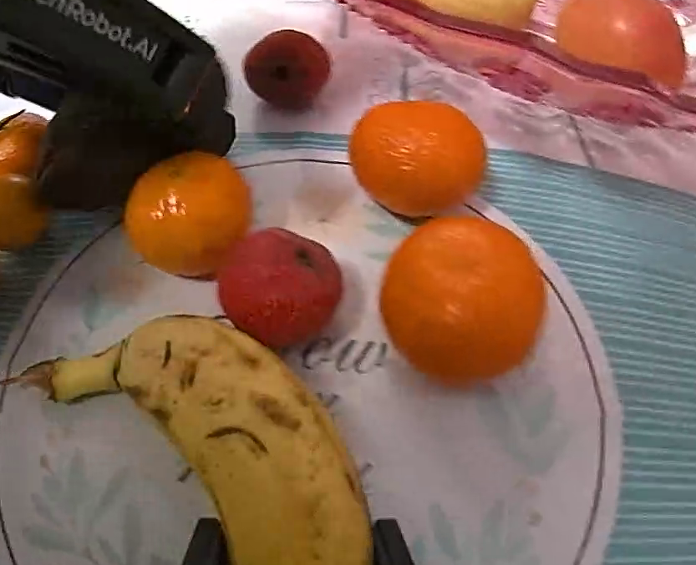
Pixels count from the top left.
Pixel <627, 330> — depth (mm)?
157 millimeters

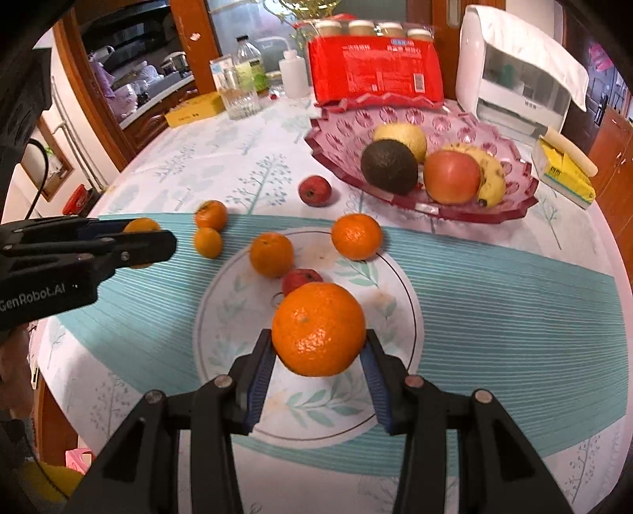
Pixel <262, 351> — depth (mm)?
99 millimeters

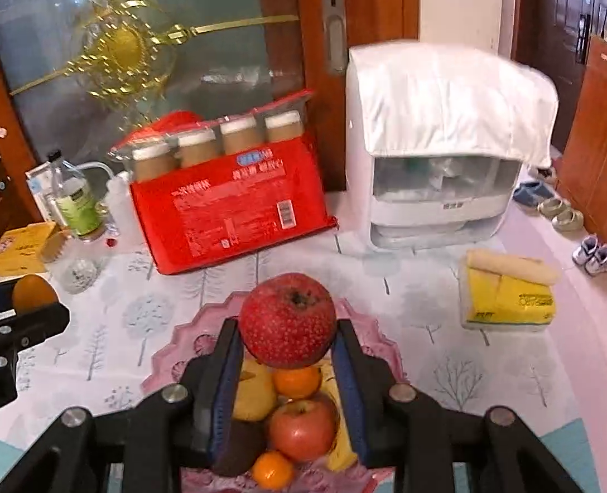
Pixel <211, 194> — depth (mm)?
467 millimeters

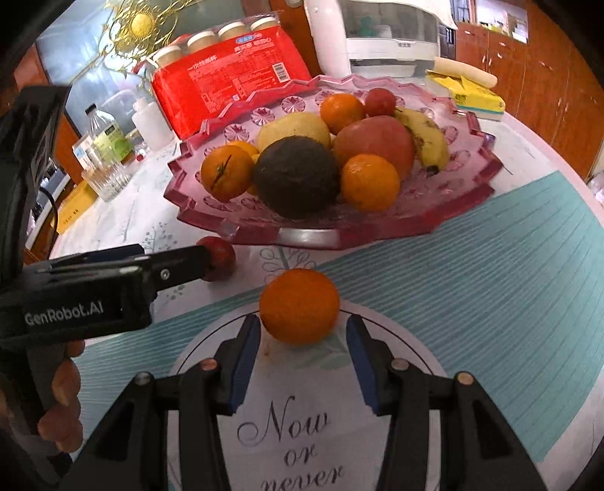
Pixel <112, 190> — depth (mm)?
315 millimeters

